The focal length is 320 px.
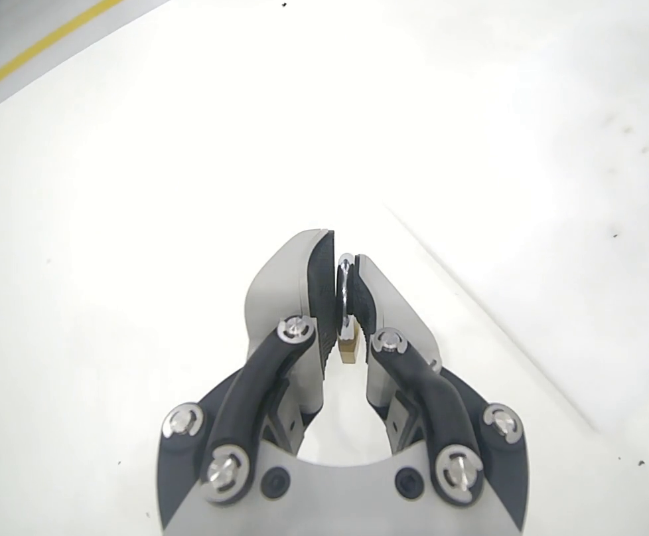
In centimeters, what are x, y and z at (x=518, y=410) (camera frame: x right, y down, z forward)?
(10.9, 8.1, 16.9)

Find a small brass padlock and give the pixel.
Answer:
(348, 351)

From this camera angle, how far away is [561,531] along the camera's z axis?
15.4cm

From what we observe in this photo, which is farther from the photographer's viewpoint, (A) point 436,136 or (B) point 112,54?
(B) point 112,54

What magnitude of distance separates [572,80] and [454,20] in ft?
0.321

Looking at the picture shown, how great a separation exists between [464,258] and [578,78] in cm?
16.0

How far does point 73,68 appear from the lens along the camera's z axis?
0.883ft

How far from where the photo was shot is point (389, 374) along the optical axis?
0.088 m

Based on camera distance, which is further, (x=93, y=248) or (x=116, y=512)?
(x=93, y=248)

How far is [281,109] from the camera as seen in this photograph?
0.230 meters

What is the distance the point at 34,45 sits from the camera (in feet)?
4.862

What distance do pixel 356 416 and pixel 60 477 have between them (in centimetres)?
19.4

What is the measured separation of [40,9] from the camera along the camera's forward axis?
60.93 inches

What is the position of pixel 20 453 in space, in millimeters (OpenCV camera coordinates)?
(-203, 123, 209)

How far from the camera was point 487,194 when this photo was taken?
19.5 centimetres

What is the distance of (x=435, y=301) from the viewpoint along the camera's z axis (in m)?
0.187

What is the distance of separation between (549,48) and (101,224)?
0.349 meters

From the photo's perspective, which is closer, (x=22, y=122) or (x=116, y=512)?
(x=116, y=512)
